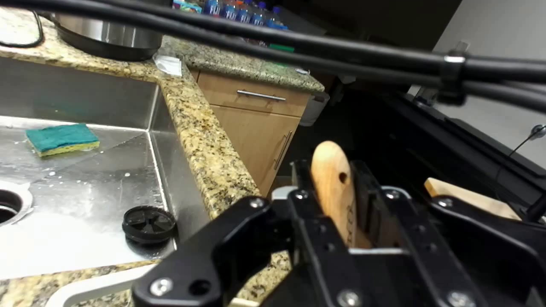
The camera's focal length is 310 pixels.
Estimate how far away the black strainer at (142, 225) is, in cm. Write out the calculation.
Physical size ≈ 8.5 cm
Edges: (122, 225), (175, 225)
Size in pixels = 175 − 122 = 53 px
Depth = focal length × physical size / size in pixels = 310 × 8.5 / 53 = 49.7 cm
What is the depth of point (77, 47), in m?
0.691
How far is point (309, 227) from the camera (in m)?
0.099
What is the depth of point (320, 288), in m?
0.072
